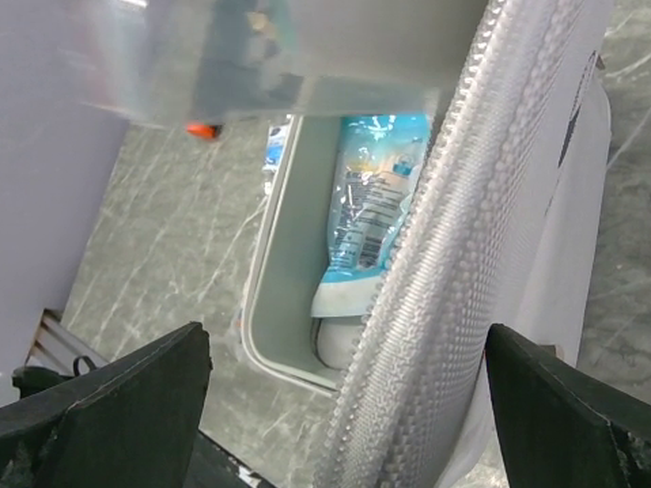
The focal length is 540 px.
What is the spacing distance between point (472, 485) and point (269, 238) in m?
0.233

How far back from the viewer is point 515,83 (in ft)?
0.340

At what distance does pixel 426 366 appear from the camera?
0.335 ft

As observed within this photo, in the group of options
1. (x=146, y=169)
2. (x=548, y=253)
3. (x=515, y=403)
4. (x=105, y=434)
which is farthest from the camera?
(x=146, y=169)

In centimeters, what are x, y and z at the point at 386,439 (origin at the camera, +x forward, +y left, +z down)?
(10.1, -1.2, 3.8)

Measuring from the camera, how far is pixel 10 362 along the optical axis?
2.676ft

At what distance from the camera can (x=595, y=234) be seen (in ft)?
1.066

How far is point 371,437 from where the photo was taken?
10.1 centimetres

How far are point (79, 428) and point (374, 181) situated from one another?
35.9cm

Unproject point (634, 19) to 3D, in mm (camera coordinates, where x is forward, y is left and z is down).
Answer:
(359, -214, -156)

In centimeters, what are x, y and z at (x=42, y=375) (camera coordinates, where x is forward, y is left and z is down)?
(54.3, 28.0, 13.1)

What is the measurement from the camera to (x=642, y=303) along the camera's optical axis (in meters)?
0.308

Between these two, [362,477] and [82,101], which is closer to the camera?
[362,477]

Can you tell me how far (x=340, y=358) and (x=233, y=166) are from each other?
0.283 metres

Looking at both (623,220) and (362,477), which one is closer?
(362,477)

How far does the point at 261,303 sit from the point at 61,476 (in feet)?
1.112

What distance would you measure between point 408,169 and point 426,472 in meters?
0.320

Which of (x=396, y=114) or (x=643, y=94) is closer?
(x=643, y=94)

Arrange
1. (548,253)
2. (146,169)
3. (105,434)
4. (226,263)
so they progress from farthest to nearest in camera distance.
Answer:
(146,169), (226,263), (548,253), (105,434)

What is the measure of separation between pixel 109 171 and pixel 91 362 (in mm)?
309

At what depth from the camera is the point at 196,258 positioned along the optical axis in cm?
62.1

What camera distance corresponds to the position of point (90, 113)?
822 millimetres

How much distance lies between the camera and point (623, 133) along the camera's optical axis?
0.344 m
